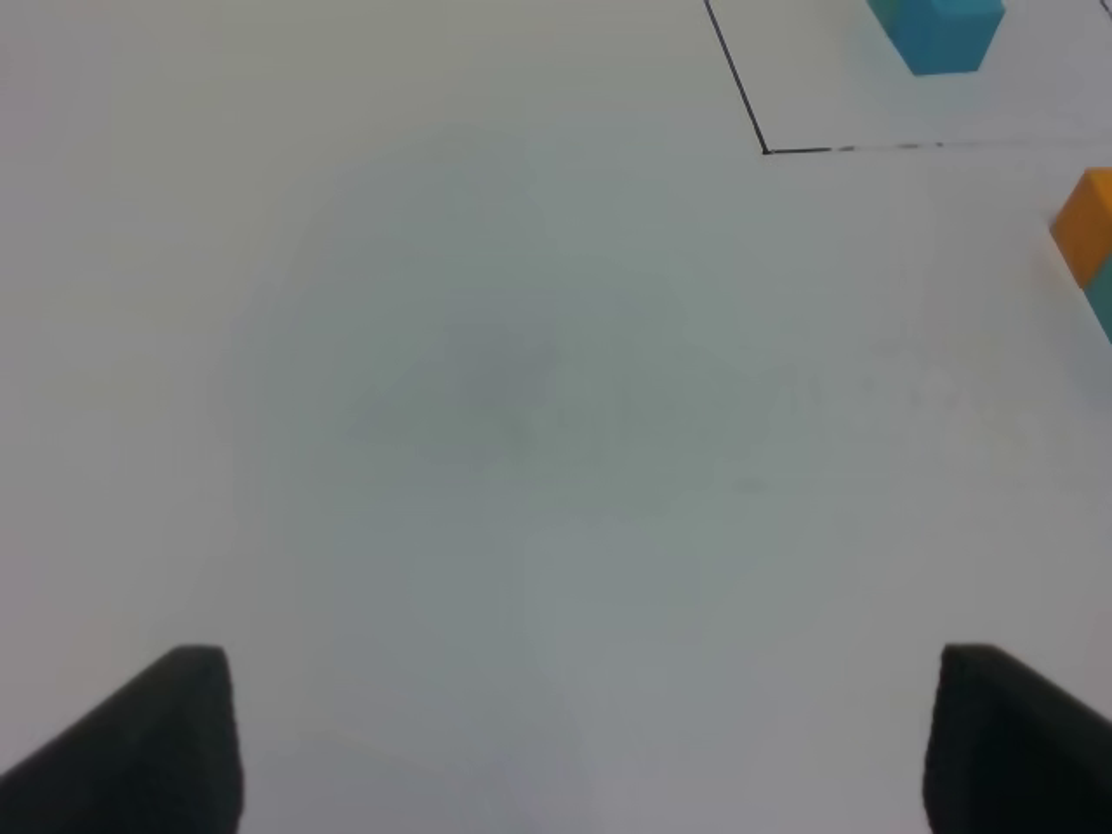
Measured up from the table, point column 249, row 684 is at 0 centimetres.
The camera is 32 centimetres above the table.
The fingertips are 21 centimetres off the table.
